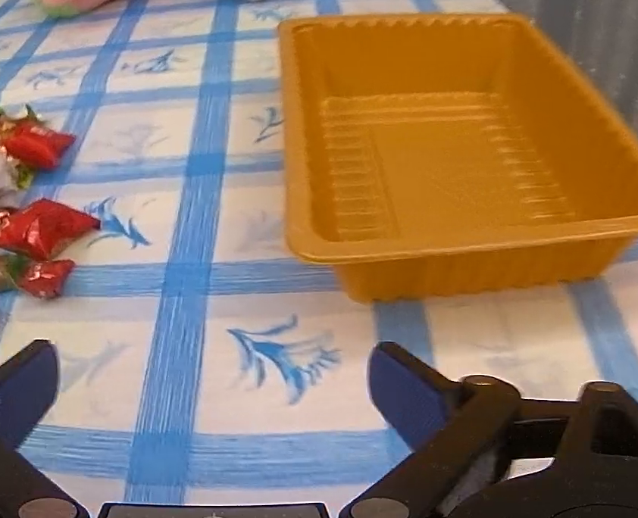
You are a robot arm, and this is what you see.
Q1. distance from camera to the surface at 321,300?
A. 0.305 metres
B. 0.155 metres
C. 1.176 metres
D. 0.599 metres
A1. A. 0.305 metres

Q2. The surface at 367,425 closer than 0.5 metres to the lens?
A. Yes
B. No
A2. A. Yes

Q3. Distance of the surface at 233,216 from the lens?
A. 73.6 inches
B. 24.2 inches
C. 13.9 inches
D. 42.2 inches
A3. C. 13.9 inches

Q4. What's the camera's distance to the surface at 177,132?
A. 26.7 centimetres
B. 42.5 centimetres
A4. B. 42.5 centimetres

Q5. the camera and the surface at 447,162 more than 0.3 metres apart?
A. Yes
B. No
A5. A. Yes

